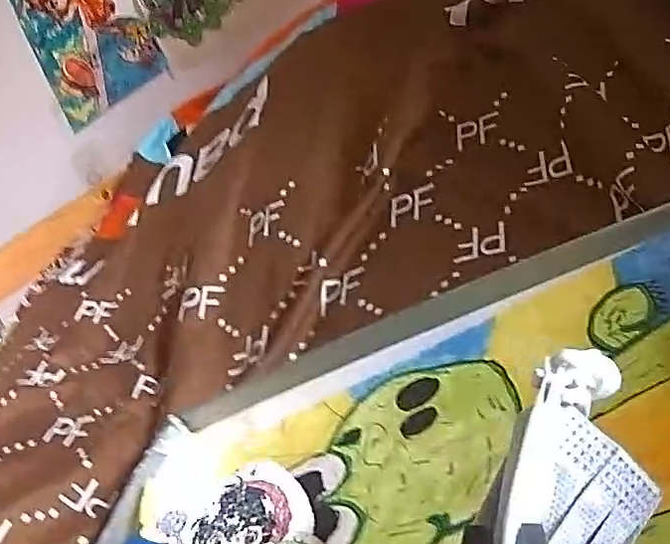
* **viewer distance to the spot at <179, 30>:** 46 inches
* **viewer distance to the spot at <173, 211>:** 27 inches
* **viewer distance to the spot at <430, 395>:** 14 inches
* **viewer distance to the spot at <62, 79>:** 50 inches
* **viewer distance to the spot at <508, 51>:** 21 inches
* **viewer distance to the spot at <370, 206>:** 20 inches
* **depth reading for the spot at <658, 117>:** 16 inches
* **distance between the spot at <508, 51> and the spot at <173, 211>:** 13 inches
